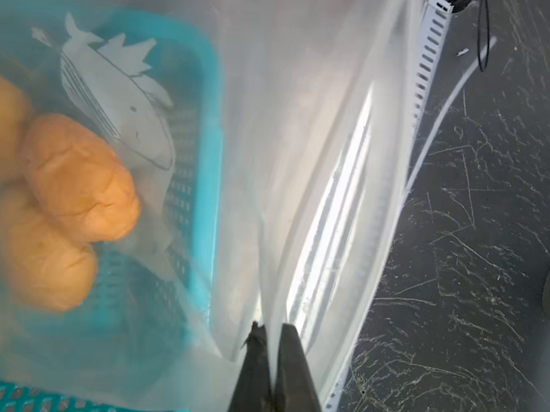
Relative to the potato at (80, 181), is the camera's pointing error a rightward one?
=> yes
After a vertical flip (top swapped with bottom), which half of the image would the potato at (80, 181) be in, right or left?
=> left
